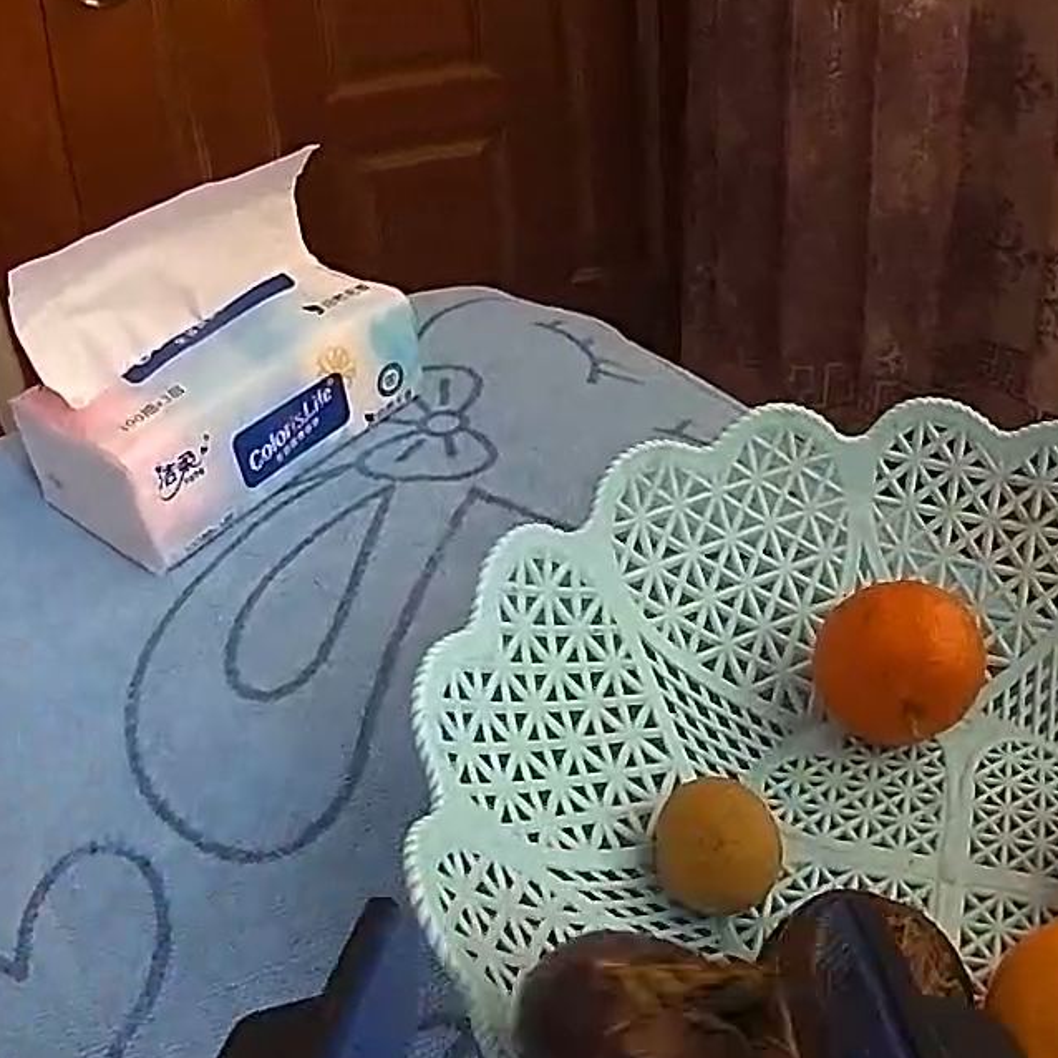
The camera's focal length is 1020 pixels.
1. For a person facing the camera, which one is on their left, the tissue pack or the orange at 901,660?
the orange
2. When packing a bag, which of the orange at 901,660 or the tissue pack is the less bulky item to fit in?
the orange
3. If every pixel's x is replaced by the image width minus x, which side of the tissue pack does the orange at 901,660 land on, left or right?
left
